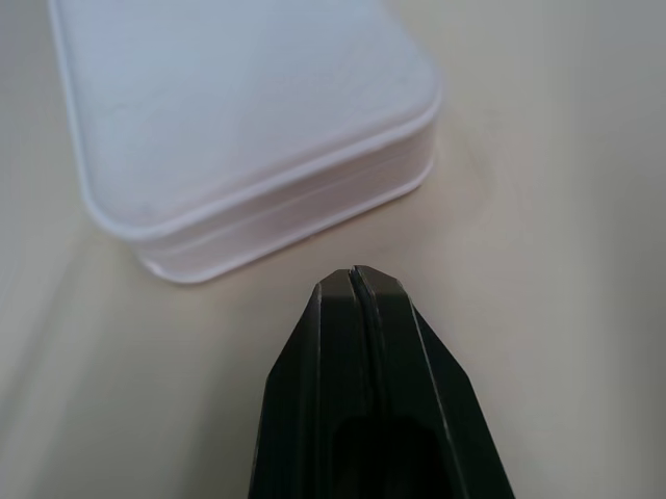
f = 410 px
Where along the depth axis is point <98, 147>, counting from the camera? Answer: It's 10.2 cm away.
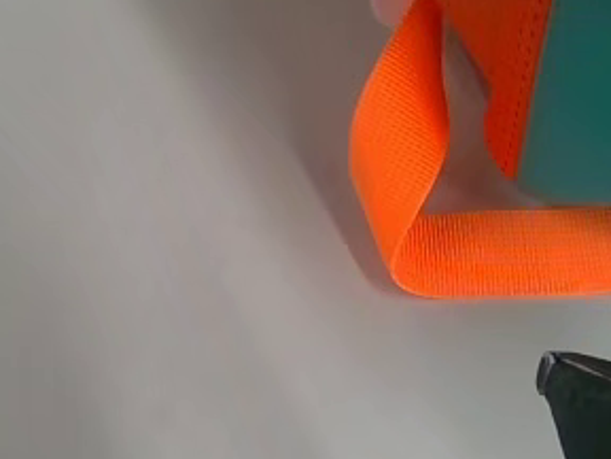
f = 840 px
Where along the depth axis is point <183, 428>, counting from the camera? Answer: It's 18.7 cm away.
